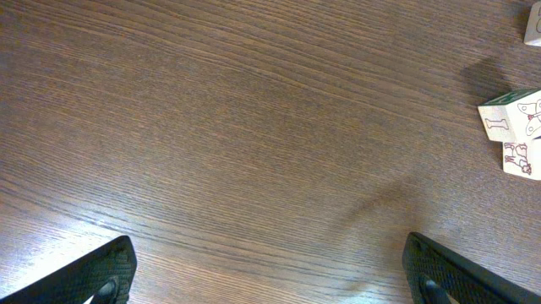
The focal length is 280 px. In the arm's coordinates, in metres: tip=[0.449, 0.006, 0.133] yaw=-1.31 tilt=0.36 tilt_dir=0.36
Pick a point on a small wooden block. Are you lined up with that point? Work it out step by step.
Small wooden block: at (510, 113)
Spot straight below the gripper: (276, 175)
Offset right in the picture: about 0.168 m
Offset up in the picture: about 0.053 m
Picture right, in the arm's axes = (cos(yaw), sin(yaw)) = (cos(-1.31), sin(-1.31)) = (0.258, -0.966)
Picture up, in the arm's axes = (-sin(yaw), cos(yaw)) = (0.966, 0.258)
Move = offset right * picture right + offset up * picture up = 0.168 * (0.258, -0.966) + 0.053 * (0.966, 0.258) = (0.095, -0.149) m
Goal = tip + move = (0.449, 0.006) + (0.095, -0.149) = (0.544, -0.143) m
Length of the move = sqrt(0.095^2 + (-0.149)^2) = 0.177 m
Lined up (within 0.02 m)? 0.177 >= 0.02, so no
